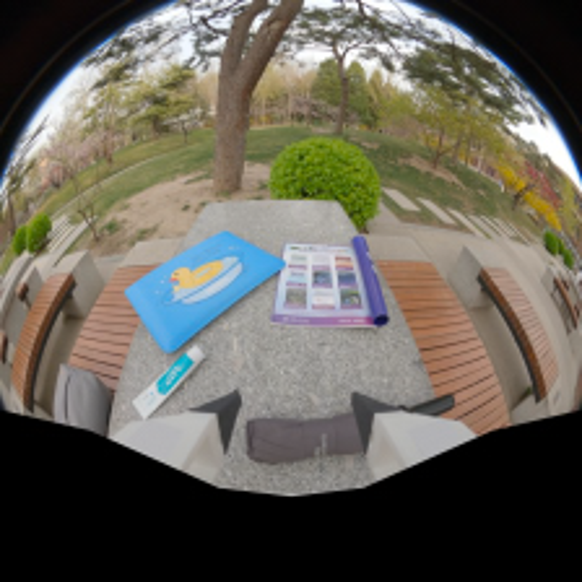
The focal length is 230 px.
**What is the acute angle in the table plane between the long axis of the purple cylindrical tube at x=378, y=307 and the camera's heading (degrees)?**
2

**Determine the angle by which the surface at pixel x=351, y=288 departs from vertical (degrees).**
87

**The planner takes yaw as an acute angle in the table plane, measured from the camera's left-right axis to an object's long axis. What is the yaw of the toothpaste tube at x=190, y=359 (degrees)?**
48

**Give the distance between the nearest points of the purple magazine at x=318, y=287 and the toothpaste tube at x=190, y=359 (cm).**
14.9

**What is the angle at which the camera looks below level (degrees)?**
43

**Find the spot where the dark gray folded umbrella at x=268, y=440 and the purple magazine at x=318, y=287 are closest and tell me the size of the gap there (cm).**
19.0

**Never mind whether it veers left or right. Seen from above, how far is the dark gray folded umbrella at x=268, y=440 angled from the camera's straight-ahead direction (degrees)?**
84

